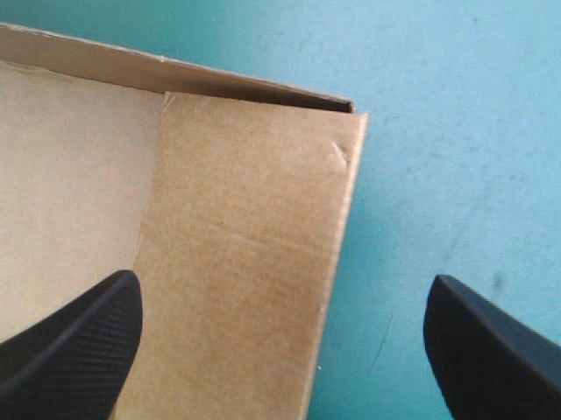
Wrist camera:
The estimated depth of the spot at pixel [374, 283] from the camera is 25 cm.
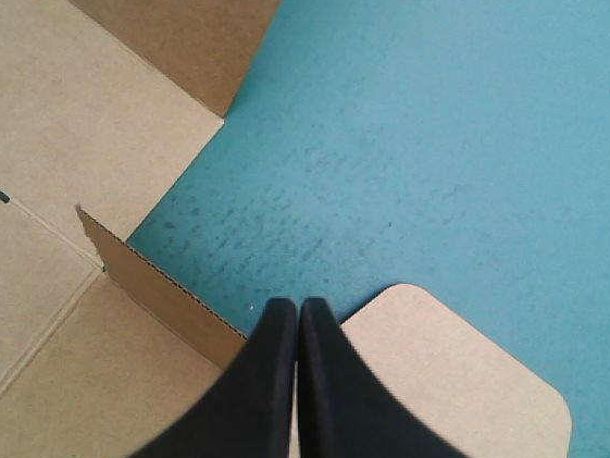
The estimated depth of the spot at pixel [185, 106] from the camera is 30 cm.
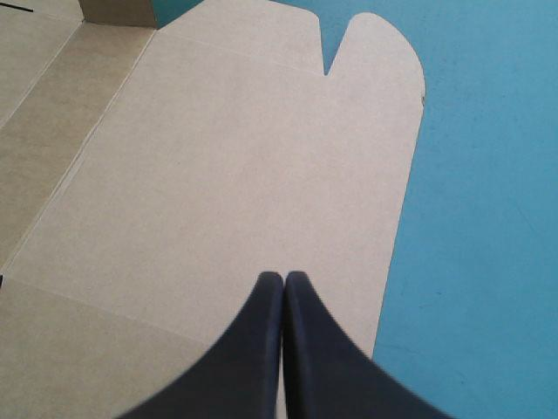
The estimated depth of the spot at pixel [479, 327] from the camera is 32 cm.
